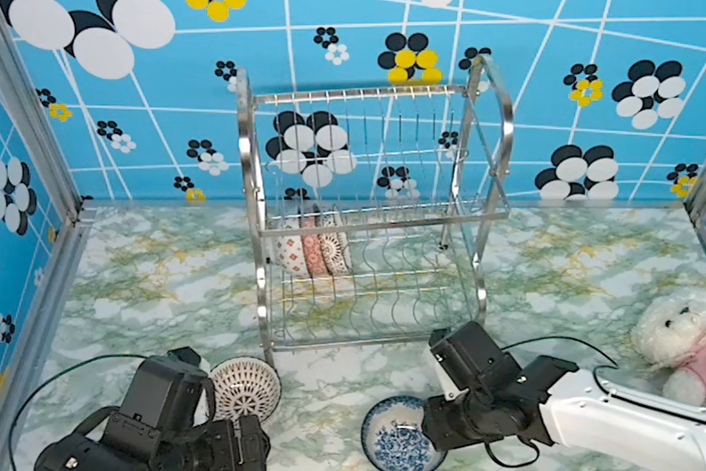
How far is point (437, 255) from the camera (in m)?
1.14
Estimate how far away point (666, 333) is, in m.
0.97
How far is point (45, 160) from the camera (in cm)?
117.1
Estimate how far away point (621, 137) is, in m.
1.13
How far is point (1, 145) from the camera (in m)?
1.05
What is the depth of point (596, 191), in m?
1.25
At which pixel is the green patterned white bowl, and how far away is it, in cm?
(290, 247), 98.8 cm
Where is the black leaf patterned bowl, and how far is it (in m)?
(316, 265), 1.002 m
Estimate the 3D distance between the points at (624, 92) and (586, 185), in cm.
21.0
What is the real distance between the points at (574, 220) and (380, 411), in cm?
54.9
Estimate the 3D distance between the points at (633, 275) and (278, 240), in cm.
61.2
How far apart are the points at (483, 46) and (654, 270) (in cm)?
48.6
